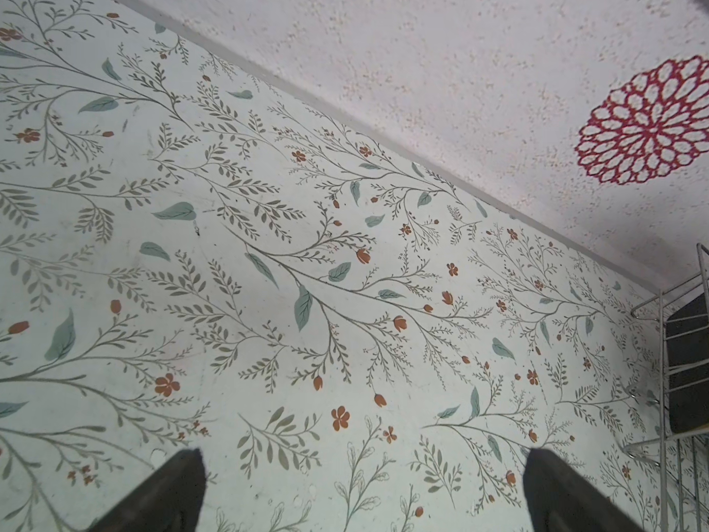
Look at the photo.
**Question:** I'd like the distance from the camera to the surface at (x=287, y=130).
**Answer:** approximately 39.8 centimeters

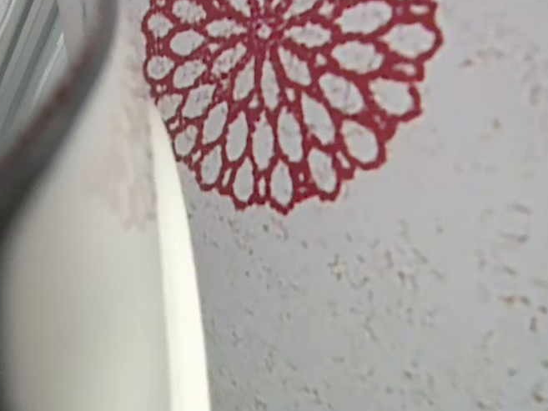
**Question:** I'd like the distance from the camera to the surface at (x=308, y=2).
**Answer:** approximately 33.0 centimeters

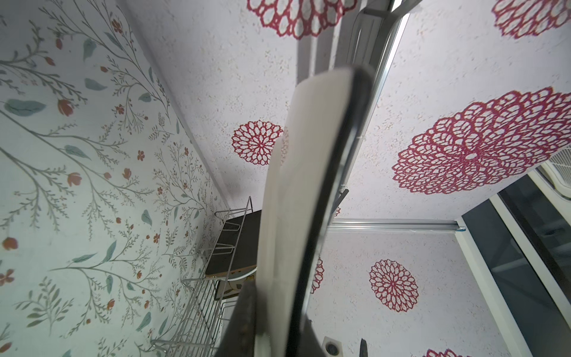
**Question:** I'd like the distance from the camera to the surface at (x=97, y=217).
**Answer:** approximately 25.7 centimeters

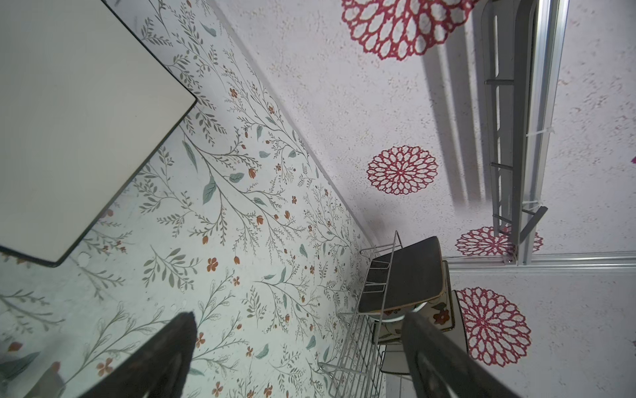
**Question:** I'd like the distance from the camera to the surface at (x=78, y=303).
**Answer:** approximately 18.6 centimeters

